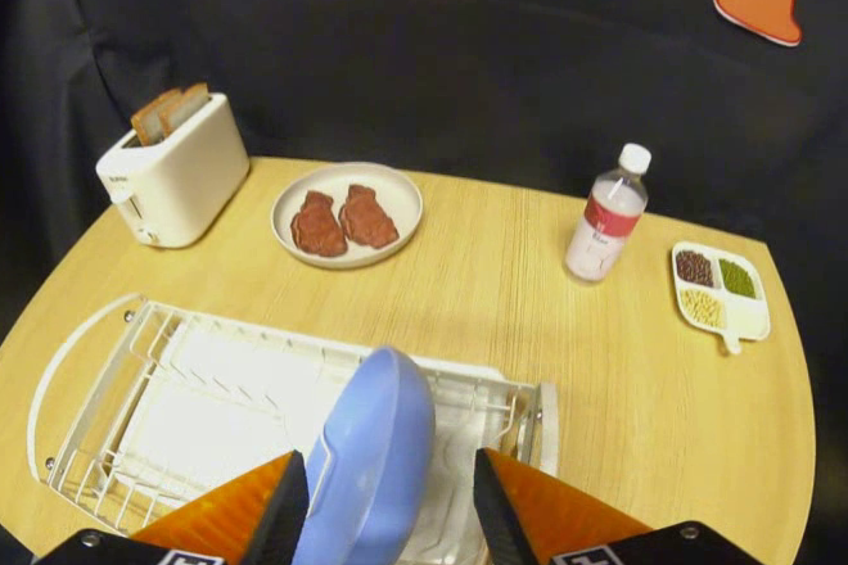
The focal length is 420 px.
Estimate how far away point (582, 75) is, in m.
0.459
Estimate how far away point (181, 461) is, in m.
0.330
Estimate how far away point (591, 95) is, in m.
0.479
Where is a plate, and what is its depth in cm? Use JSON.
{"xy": [332, 179], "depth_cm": 58.1}
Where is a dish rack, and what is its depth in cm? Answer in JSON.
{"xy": [217, 388], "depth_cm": 38.1}
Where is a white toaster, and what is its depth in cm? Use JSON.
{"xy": [172, 179], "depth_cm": 44.9}
